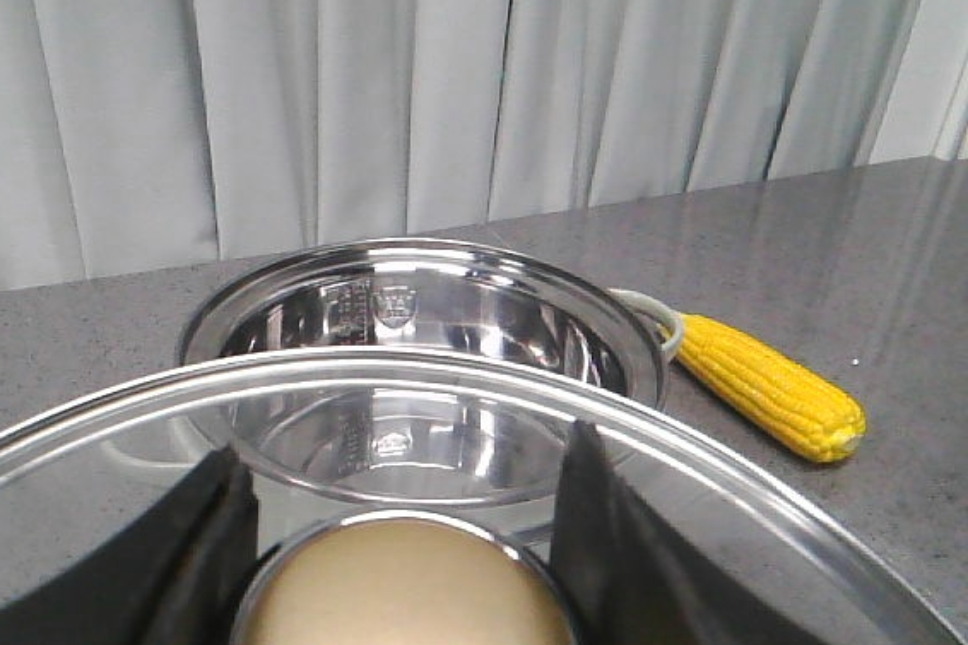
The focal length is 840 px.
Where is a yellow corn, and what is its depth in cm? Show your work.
Location: (806, 411)
Opposite edges: (747, 416), (784, 357)
Size in pixels = sqrt((784 - 747)**2 + (416 - 357)**2) = 70 px
Physical size ~ 4.8 cm
Distance = focal length * physical size / size in pixels = 840 * 4.8 / 70 = 57.6 cm
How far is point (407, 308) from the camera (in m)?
0.51
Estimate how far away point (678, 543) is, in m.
0.09
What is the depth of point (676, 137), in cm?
94.2
